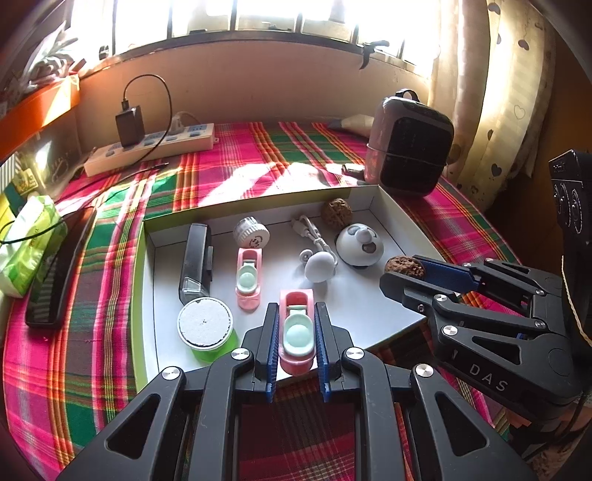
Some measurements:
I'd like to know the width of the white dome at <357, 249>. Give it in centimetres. 4.0 centimetres.
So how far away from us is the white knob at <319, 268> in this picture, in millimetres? 171 millimetres.
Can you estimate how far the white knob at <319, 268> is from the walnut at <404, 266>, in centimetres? 6.3 centimetres.
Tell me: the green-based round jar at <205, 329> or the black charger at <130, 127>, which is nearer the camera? The green-based round jar.
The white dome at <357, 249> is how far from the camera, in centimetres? 19.1 centimetres.
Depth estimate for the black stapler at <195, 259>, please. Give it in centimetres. 15.3 centimetres.
